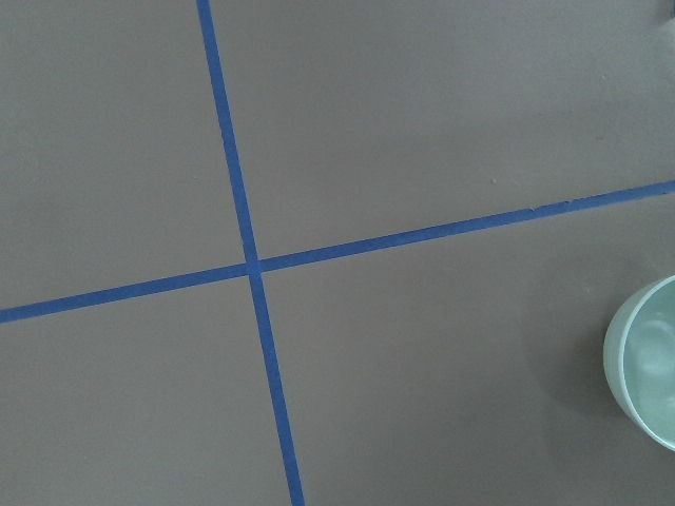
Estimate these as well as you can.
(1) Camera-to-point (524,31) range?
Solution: 16.3 in
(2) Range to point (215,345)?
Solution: 15.0 in
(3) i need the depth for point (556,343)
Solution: 15.9 in
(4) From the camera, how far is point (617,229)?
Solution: 16.2 in
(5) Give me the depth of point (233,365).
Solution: 15.0 in
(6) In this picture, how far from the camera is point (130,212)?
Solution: 15.0 in
